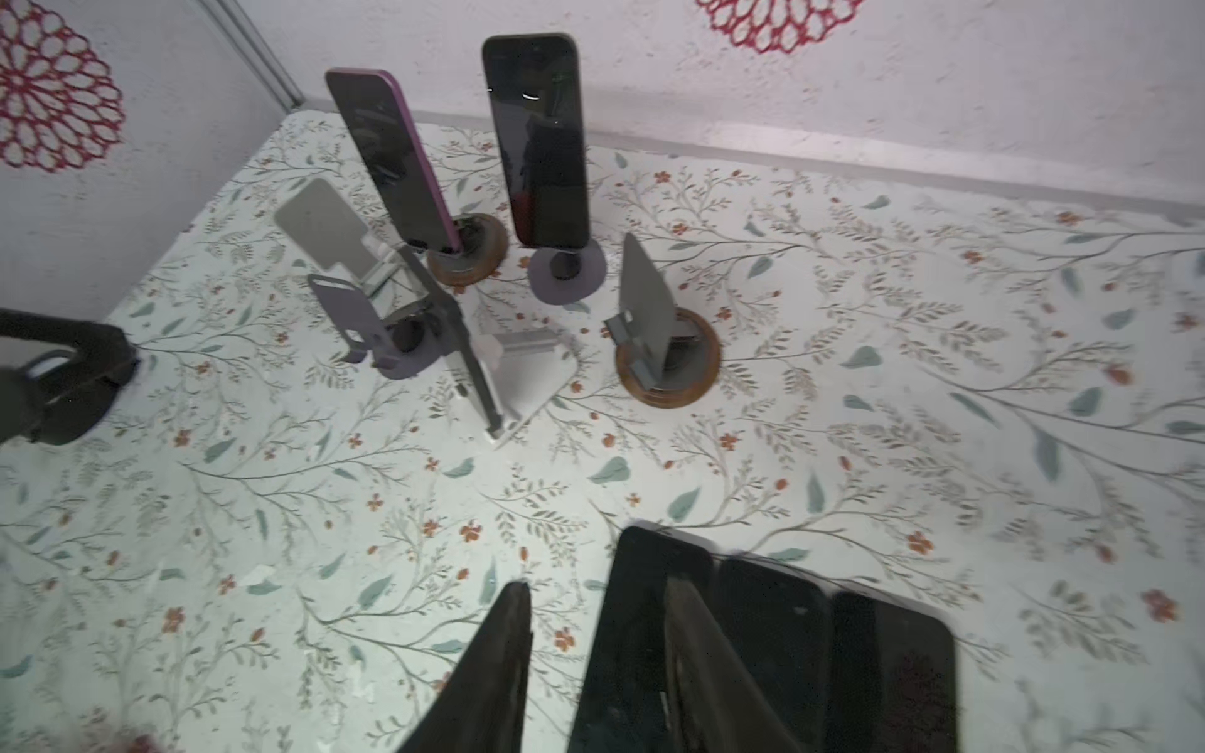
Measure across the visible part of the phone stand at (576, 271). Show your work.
Real size ≈ 8.1 cm
Endpoints: (529, 280), (606, 266)
Size in the image = √((606 − 529)² + (280 − 266)²) = 78 px
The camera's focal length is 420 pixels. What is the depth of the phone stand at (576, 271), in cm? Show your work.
Distance = focal length × real size ÷ size in the image = 420 × 8.1 ÷ 78 = 43.6 cm
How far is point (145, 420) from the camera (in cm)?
43.7
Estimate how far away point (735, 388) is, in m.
0.355
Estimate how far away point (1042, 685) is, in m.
0.249
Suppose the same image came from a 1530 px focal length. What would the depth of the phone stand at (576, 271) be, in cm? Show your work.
Distance = focal length × real size ÷ size in the image = 1530 × 8.1 ÷ 78 = 158.9 cm
